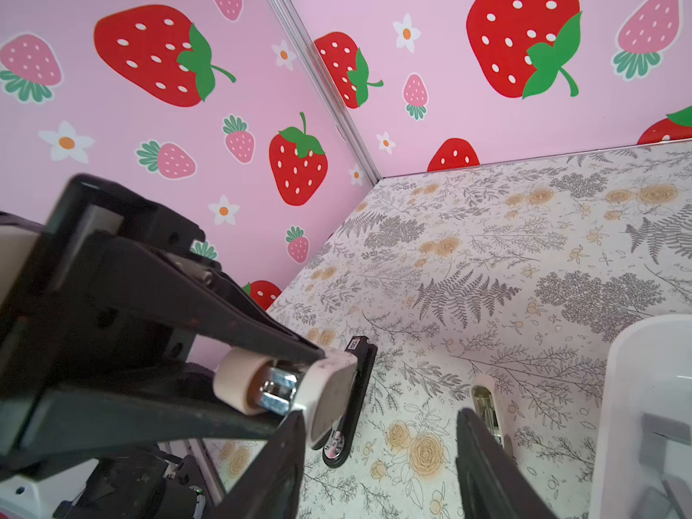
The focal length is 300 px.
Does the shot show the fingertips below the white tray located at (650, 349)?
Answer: Yes
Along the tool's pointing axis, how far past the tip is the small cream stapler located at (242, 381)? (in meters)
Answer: 0.015 m
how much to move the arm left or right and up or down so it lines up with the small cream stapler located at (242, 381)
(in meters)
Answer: 0.049 m to the left; 0.003 m up
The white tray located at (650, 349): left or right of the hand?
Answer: Right
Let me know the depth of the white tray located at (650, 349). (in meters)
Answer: 0.245 m
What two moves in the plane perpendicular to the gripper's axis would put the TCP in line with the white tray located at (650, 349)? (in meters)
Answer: 0.225 m to the right; 0.087 m down
